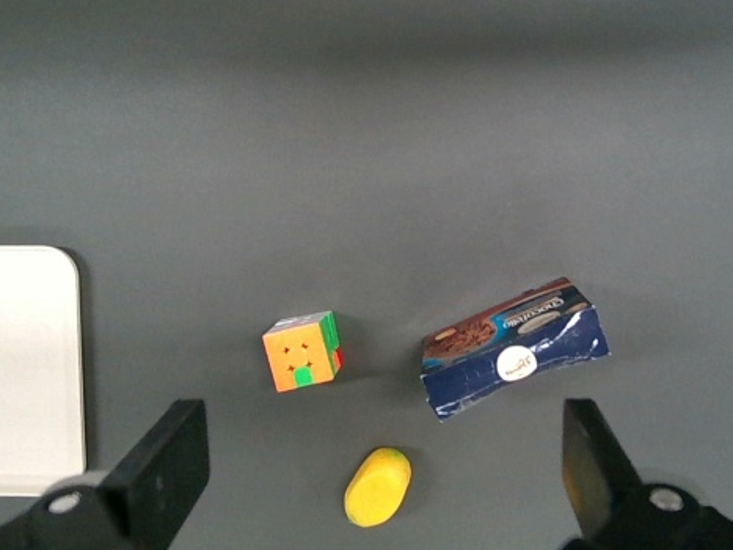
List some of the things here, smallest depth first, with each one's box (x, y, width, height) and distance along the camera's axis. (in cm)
blue cookie box: [421, 278, 188, 142]; 50.8 cm
colorful puzzle cube: [262, 311, 80, 82]; 55.5 cm

